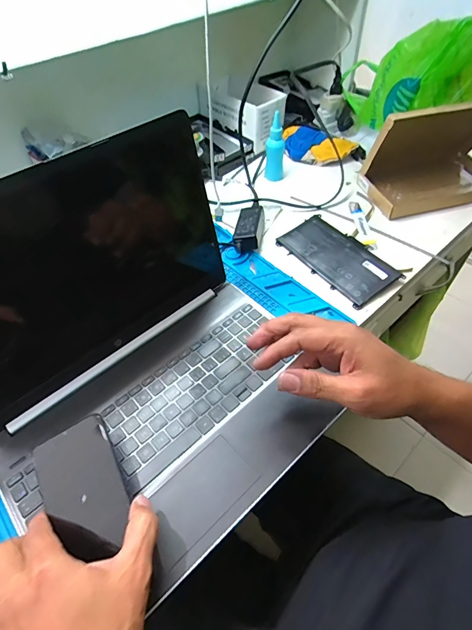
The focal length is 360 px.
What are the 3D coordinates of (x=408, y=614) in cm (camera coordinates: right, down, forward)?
(11.8, 20.5, 25.0)

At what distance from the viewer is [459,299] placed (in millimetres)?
1446

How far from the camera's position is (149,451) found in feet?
1.269

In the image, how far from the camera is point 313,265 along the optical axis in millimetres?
568

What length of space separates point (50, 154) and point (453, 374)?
1.543 m

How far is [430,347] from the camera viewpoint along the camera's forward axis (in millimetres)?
1449

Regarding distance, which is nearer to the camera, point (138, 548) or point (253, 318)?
point (138, 548)

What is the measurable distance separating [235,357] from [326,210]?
1.182 feet

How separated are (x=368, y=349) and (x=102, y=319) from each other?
596 mm

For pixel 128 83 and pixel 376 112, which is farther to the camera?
pixel 376 112

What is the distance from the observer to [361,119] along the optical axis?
33.09 inches

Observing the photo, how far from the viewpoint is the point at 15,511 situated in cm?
35.7

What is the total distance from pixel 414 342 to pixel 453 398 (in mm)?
718

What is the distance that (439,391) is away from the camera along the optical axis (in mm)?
323

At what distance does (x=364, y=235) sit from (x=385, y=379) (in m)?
0.369

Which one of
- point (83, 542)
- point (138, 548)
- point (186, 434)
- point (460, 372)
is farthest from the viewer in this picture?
point (460, 372)

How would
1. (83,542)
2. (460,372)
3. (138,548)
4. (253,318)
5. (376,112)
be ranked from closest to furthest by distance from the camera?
(138,548) → (83,542) → (253,318) → (376,112) → (460,372)

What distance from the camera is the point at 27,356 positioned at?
54.9 cm

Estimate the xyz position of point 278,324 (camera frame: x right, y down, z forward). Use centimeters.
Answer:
(4.2, 0.9, 36.0)

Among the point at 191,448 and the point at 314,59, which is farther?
the point at 314,59

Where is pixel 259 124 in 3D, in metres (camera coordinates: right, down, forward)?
(0.050, -0.397, 0.761)

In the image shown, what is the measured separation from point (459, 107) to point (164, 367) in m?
0.579

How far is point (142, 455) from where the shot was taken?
15.14 inches
